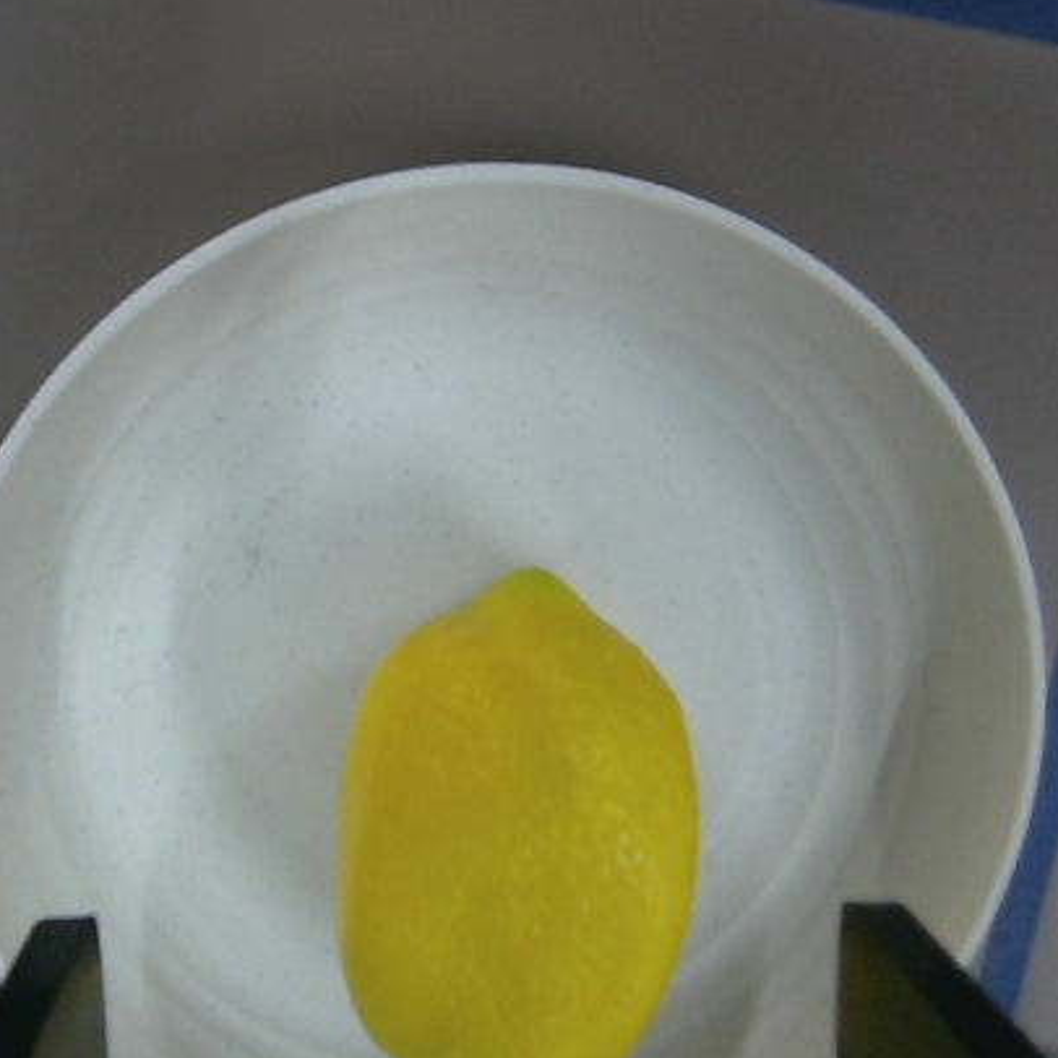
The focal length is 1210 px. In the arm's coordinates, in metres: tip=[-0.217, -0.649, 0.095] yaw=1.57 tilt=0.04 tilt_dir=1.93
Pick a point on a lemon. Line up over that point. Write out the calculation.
Lemon: pixel (517, 837)
Where the gripper would land: (444, 861)
Error right in the picture ≈ 0.011 m
Error up in the picture ≈ 0.004 m
Picture right, in the arm's axes = (cos(yaw), sin(yaw)) = (cos(1.57), sin(1.57)) = (0.001, 1.000)
Picture up, in the arm's axes = (-sin(yaw), cos(yaw)) = (-1.000, 0.001)
Move = error right * picture right + error up * picture up = 0.011 * (0.001, 1.000) + 0.004 * (-1.000, 0.001) = (-0.004, 0.011) m
Goal = tip + move = (-0.217, -0.649) + (-0.004, 0.011) = (-0.221, -0.638) m
Length of the move = sqrt((-0.004)^2 + 0.011^2) = 0.012 m
Lined up to begin with (within 0.02 m)? 0.012 < 0.02, so yes
